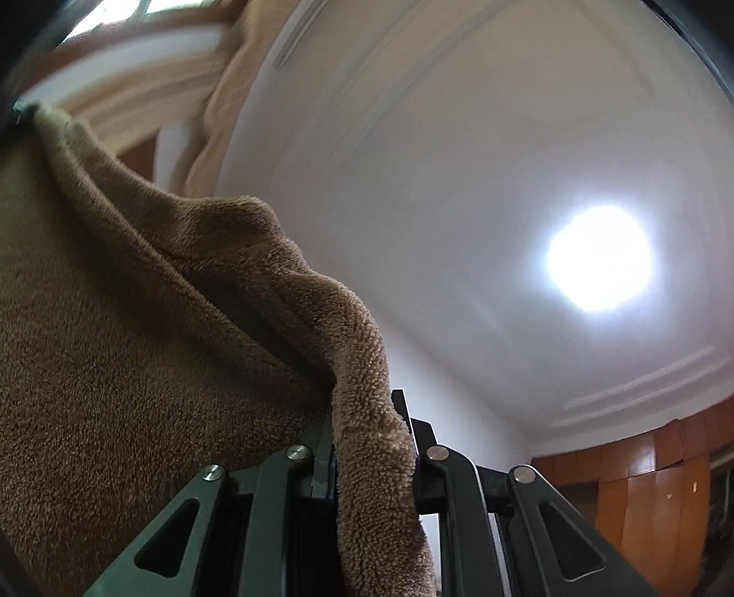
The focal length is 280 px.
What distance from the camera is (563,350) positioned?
2.059 m

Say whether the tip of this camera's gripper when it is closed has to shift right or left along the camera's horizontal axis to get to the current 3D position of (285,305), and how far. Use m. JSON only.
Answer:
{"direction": "left", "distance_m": 0.036}

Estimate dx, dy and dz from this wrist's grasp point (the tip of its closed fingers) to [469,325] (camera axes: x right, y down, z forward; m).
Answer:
(0.788, -0.015, 2.101)

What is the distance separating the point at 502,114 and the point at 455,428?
2.411 m

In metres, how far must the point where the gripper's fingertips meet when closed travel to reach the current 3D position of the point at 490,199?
1.795

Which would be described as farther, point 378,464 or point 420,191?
point 420,191

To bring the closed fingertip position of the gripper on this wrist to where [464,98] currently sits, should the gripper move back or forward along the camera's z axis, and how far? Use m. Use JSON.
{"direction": "forward", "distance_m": 1.048}

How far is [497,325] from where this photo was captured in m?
2.139

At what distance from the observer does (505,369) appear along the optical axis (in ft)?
7.885

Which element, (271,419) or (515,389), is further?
(515,389)

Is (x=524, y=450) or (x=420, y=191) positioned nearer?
(x=420, y=191)

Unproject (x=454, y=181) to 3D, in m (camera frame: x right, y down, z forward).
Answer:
(0.510, -0.886, 1.559)

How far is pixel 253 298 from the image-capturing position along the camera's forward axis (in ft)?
0.361

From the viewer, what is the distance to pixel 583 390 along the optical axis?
2253 millimetres

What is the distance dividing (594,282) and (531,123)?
3.899 feet

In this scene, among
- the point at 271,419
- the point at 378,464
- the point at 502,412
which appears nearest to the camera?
the point at 378,464

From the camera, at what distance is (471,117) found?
1.248 meters

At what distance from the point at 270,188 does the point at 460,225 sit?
58.29 inches

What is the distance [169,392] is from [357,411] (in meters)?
0.079

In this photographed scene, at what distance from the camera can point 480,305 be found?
2082 mm

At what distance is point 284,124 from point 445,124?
1114mm

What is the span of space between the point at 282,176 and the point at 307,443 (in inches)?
87.98

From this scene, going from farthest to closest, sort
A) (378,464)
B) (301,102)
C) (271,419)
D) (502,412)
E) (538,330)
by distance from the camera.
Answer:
(502,412)
(538,330)
(301,102)
(271,419)
(378,464)

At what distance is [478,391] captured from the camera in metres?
2.662

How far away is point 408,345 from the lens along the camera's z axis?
2371 millimetres

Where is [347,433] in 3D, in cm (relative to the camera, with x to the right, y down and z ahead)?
(-0.7, 3.1, 7.6)

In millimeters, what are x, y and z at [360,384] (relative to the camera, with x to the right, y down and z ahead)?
(-4, 19, 84)
